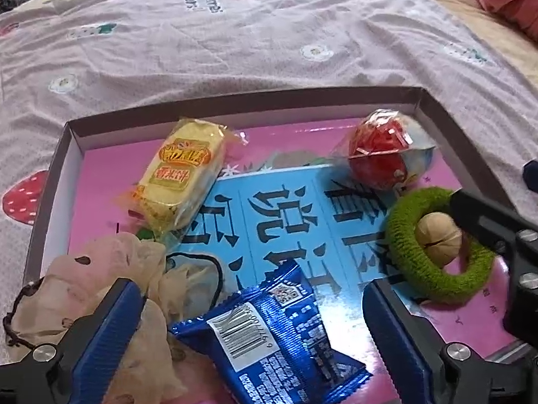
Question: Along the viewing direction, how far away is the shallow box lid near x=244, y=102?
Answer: Looking through the camera, the shallow box lid near x=244, y=102 is about 25.4 cm away.

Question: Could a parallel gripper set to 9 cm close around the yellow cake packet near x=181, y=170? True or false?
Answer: true

